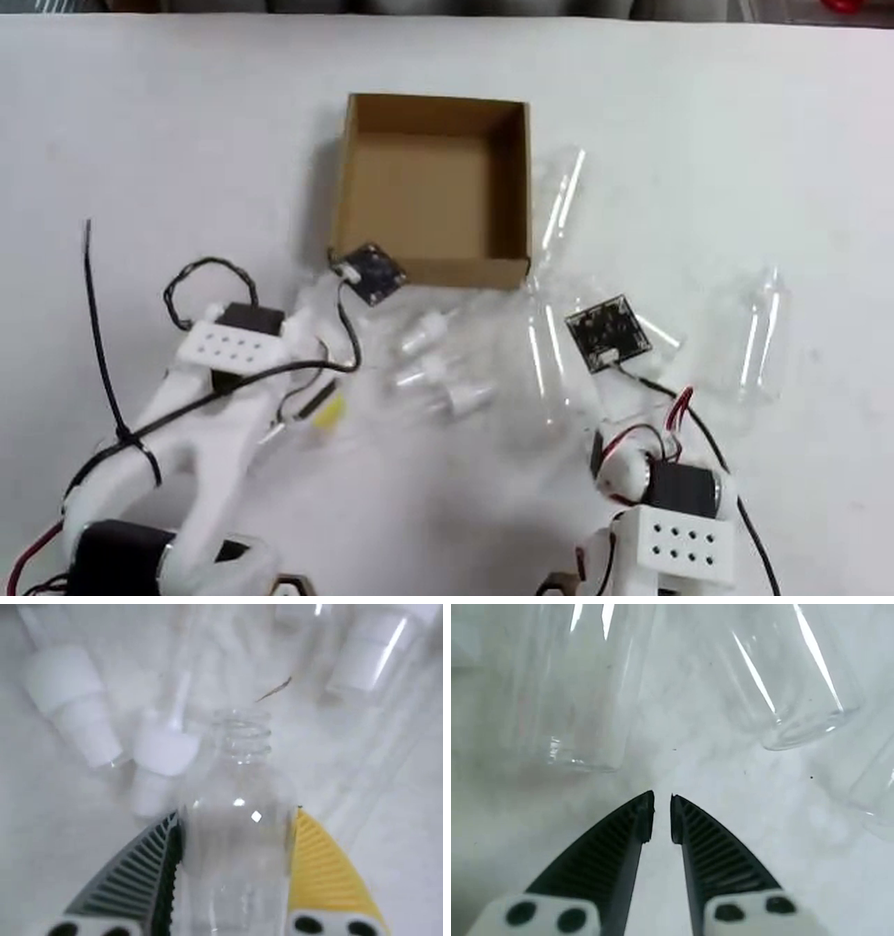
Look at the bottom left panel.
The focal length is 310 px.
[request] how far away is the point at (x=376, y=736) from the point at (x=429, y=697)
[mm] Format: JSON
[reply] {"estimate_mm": 23}
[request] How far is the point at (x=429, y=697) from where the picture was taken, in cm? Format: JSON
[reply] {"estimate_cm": 12.0}
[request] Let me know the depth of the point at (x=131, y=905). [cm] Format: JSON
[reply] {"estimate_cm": 9.1}
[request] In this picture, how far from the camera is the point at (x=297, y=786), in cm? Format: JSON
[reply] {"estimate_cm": 13.4}
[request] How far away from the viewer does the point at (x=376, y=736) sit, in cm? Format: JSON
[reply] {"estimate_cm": 12.6}
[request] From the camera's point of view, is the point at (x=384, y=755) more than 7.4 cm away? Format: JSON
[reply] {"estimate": true}
